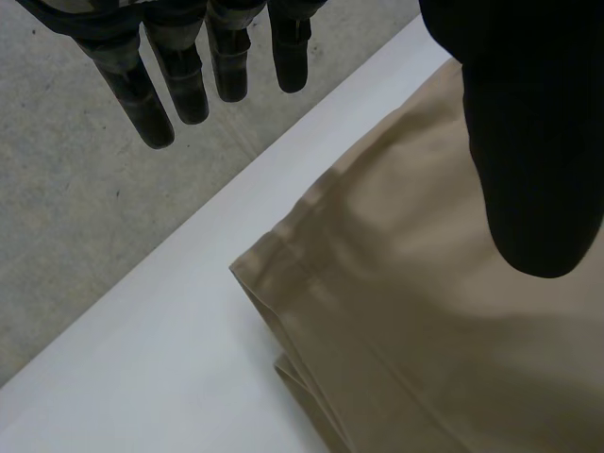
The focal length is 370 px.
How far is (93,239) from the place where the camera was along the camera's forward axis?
556 mm

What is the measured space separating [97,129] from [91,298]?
256 millimetres

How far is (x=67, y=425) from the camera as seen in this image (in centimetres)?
32.4

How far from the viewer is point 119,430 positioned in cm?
27.1

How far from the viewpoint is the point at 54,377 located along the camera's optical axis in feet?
1.42

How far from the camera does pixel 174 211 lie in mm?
604

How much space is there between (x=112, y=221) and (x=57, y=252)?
0.285 feet

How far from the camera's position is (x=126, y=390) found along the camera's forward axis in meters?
0.31

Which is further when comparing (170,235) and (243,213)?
(170,235)

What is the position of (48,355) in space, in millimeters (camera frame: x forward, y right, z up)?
(512, -355, -176)

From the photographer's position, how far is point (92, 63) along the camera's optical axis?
1.686ft

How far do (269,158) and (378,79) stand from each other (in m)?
0.21

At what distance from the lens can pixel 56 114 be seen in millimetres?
506

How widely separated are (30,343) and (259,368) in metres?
0.49

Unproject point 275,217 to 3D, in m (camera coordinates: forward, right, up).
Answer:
(0.406, -0.030, 0.013)

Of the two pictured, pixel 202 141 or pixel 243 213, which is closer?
pixel 243 213

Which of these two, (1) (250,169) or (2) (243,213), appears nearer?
(2) (243,213)

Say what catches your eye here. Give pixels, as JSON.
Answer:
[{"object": "shorts", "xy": [425, 311]}]
